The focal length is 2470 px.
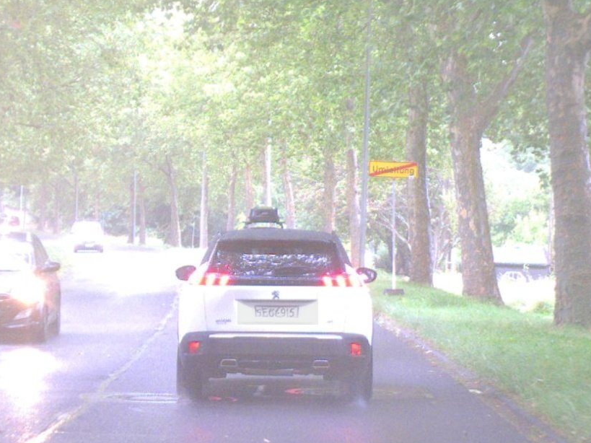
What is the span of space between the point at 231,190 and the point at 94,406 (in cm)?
221

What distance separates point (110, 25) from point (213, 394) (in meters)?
49.7

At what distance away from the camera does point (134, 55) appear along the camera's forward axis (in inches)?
2854

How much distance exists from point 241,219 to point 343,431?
9.73 feet

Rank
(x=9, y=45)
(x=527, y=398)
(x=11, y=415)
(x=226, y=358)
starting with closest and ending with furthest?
1. (x=11, y=415)
2. (x=226, y=358)
3. (x=527, y=398)
4. (x=9, y=45)

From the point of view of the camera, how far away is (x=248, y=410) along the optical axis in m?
21.1

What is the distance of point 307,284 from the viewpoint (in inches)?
832

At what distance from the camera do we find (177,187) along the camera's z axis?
21.3 metres

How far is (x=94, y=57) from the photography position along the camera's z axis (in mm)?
72621

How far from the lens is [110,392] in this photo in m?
22.8

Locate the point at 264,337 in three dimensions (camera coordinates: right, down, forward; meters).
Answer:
(-0.26, 0.99, 21.17)

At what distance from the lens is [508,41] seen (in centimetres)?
4634

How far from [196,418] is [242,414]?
57cm

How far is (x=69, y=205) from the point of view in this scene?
2120 cm

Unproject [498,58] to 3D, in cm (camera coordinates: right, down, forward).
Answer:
(390, -309, 4738)

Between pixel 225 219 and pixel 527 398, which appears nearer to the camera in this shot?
pixel 225 219

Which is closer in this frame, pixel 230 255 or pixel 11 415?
pixel 11 415

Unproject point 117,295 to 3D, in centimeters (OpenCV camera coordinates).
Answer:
(-153, 63, 2126)

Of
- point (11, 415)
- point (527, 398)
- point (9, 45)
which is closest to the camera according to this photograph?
point (11, 415)

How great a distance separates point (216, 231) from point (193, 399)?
4.79ft

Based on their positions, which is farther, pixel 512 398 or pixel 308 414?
pixel 512 398

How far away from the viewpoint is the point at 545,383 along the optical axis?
23.0 meters

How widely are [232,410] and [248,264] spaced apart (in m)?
1.25
